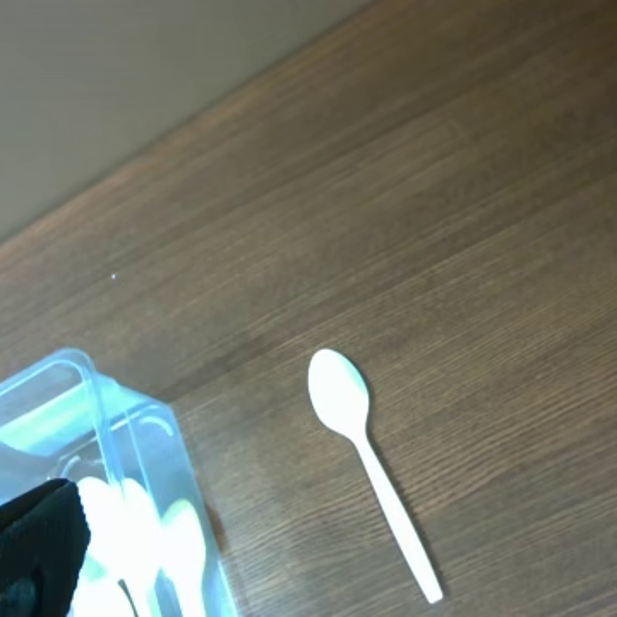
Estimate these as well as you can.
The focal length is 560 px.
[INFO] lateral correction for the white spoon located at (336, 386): Left.
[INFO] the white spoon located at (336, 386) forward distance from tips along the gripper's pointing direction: 244 millimeters.
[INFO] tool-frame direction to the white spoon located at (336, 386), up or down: Down.
